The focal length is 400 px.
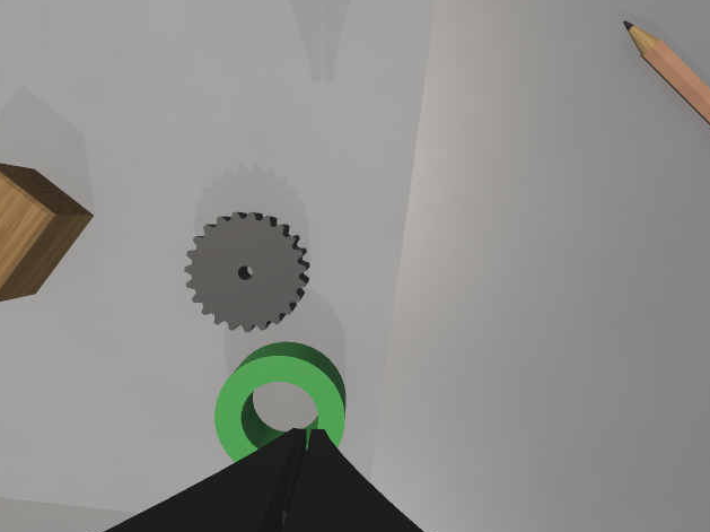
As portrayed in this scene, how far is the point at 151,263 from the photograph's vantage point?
0.176 metres

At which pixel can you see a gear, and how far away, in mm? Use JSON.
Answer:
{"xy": [231, 279], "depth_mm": 162}

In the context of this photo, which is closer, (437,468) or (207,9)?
(207,9)

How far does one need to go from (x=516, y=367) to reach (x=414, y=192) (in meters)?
0.093

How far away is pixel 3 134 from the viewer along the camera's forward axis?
0.560 ft

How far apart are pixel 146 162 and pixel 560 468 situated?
0.234m

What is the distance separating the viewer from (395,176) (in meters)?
0.172

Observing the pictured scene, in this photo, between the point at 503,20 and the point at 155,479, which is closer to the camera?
the point at 503,20

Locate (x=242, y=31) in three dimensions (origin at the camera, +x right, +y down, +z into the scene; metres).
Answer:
(-0.047, -0.098, 0.166)

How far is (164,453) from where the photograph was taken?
0.186 meters

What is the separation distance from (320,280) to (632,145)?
5.83 inches

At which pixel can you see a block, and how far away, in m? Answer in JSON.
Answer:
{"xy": [31, 229], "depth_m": 0.150}

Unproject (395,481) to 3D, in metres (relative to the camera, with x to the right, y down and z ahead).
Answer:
(0.019, 0.102, 0.187)

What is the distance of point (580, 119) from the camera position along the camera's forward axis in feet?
0.557

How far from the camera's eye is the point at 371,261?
176mm

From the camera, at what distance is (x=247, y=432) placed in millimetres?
167

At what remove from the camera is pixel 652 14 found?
16.5 cm
